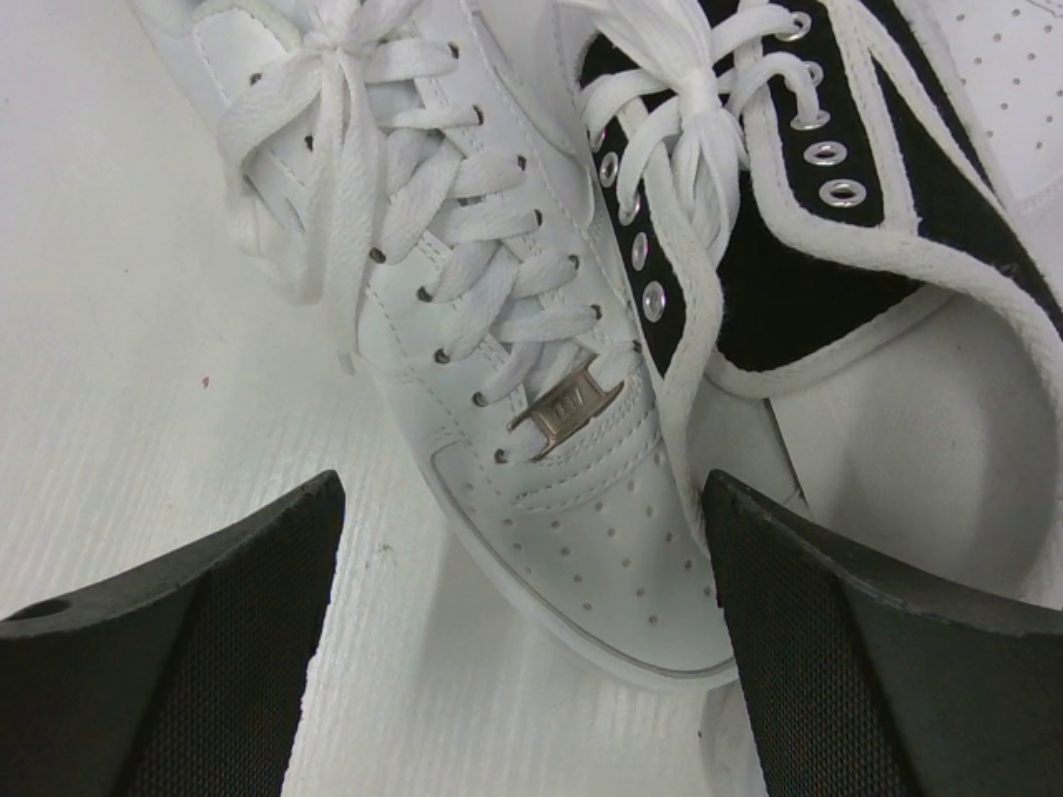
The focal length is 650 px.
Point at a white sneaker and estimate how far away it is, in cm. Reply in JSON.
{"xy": [407, 191], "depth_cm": 13.2}
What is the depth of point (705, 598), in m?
0.156
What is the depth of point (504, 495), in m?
0.150
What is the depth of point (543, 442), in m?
0.145
